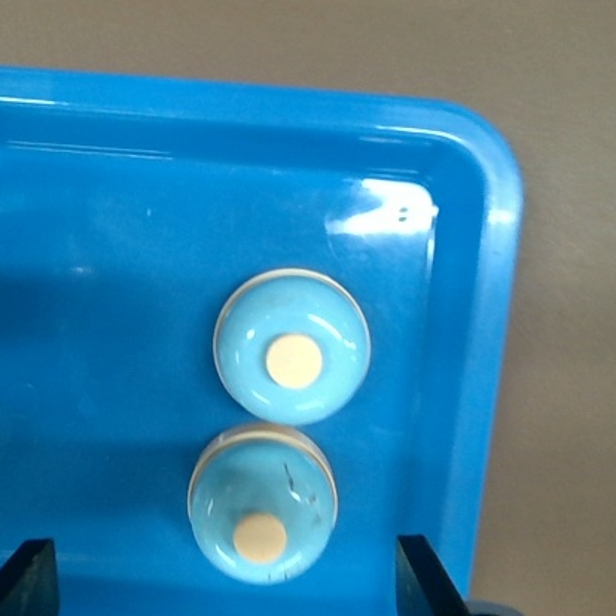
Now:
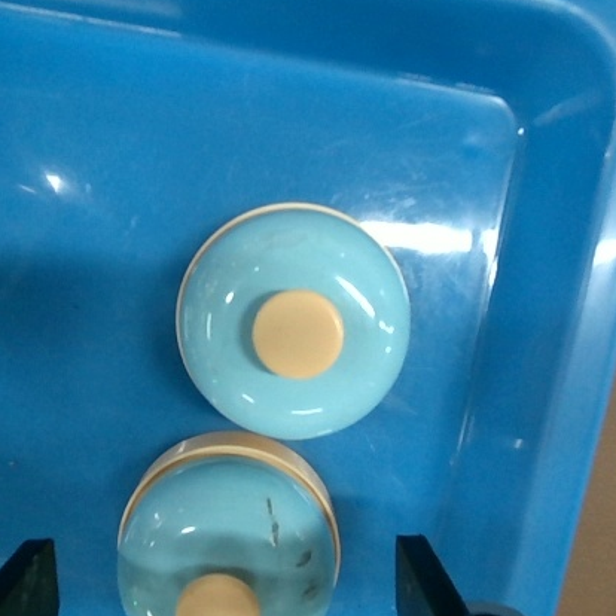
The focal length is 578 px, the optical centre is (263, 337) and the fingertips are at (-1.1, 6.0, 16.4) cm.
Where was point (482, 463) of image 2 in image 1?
[425, 430]
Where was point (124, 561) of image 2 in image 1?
[194, 513]
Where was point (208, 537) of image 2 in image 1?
[248, 491]
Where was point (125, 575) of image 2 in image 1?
[197, 522]
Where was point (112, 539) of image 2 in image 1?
[180, 503]
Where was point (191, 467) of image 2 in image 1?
[232, 449]
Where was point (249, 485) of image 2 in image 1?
[271, 457]
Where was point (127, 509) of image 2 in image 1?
[191, 481]
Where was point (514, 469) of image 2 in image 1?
[443, 433]
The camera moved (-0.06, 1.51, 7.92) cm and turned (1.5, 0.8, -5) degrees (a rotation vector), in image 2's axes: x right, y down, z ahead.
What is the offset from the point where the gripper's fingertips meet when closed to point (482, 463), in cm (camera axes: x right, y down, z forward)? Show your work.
In image 1: (425, 430)
Lens distortion: small
With the camera's turn undone = (425, 430) rotated by (-1.5, -0.8, 5) degrees = (408, 459)
Disparity in x = 408 − 482 = -74 px
Pixels from centre = 408 − 263 = 145 px
Depth = (focal length × move right − pixels from centre × move ahead) ÷ disparity = (578 × (-0.06) − 145 × 7.92) ÷ (-74) = (-34.68 − 1148.4) ÷ (-74) = -1183.08 ÷ (-74) = 16.0 cm
Right of the camera = (x − centre x) × depth ÷ focal length = (482 − 263) × 16.0 ÷ 578 = 6.1 cm
Down from the camera = (y − centre y) × depth ÷ focal length = (463 − 337) × 16.0 ÷ 578 = 3.5 cm
From the fingertips = (right, down, depth) − fingertips = (6.1, 3.5, 16.0) − (-1.1, 6.0, 16.4) = (7.2, -2.5, -0.4) cm
Would closing now pinch that exact spot? no
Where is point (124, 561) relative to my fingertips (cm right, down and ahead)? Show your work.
In image 1: (194, 513)
Lens distortion: small
With the camera's turn undone = (194, 513) rotated by (-1.5, -0.8, 5) degrees = (169, 523)
Disparity in x = 169 − 124 = 45 px
Pixels from centre = 169 − 263 = -94 px
Depth = (focal length × move right − pixels from centre × move ahead) ÷ disparity = (578 × (-0.06) − (-94) × 7.92) ÷ 45 = (-34.68 − (-744.48)) ÷ 45 = 709.8 ÷ 45 = 15.8 cm
Right of the camera = (x − centre x) × depth ÷ focal length = (124 − 263) × 15.8 ÷ 578 = -3.8 cm
Down from the camera = (y − centre y) × depth ÷ focal length = (561 − 337) × 15.8 ÷ 578 = 6.1 cm
From the fingertips = (right, down, depth) − fingertips = (-3.8, 6.1, 15.8) − (-1.1, 6.0, 16.4) = (-2.7, 0.1, -0.6) cm
Would closing now pinch that exact spot? maybe
